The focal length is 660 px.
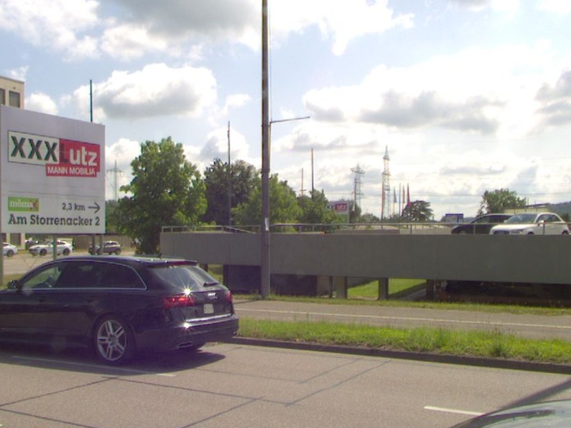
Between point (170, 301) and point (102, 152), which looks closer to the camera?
point (170, 301)

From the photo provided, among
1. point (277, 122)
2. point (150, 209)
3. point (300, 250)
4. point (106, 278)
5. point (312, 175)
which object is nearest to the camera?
point (106, 278)

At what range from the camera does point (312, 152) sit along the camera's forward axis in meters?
69.9

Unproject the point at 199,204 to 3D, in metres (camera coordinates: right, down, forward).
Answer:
(-5.09, -0.56, 38.34)

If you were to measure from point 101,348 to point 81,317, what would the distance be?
1.81 feet

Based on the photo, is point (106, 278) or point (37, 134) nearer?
point (106, 278)

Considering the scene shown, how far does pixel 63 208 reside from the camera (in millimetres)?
24378

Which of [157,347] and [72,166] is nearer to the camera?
[157,347]

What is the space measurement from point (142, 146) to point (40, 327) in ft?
103

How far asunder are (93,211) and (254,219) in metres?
26.6

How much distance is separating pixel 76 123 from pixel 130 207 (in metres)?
14.0

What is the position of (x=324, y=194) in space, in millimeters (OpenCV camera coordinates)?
(3409, -1692, 61563)

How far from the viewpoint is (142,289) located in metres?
8.62

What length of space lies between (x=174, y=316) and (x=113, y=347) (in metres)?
0.98

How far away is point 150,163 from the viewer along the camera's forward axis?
37.8 m

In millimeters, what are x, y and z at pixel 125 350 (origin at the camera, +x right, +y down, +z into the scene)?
(-2119, 1728, 8476)

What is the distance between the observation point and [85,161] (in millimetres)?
25321

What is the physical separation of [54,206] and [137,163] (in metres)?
13.4

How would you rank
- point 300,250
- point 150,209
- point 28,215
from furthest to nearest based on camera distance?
point 150,209 → point 28,215 → point 300,250

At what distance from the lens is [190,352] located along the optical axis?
9.82 meters

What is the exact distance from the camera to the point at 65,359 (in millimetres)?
9124

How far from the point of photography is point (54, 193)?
78.6ft

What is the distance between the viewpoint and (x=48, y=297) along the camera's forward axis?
918 cm
